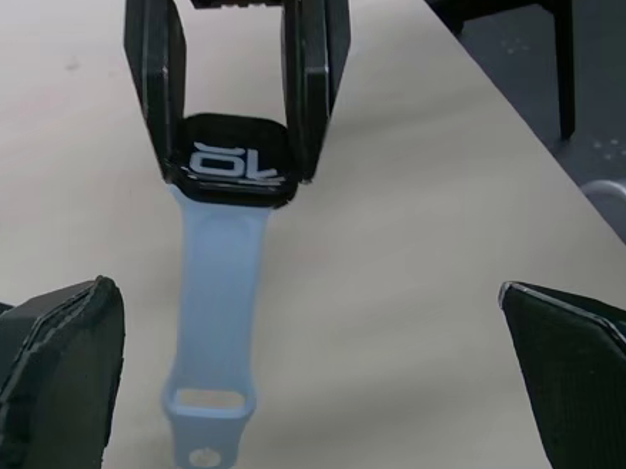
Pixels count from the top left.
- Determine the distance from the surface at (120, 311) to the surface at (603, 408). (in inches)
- Straight line: 3.0in.
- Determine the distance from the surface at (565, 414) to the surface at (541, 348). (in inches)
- Straight line: 0.4in.
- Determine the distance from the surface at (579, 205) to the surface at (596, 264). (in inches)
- Straight line: 1.3in.
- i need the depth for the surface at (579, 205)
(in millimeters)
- Maybe 262mm.
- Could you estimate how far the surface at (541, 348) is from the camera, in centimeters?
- The depth is 9.2cm.
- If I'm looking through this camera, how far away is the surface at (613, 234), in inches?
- That's 9.6in.
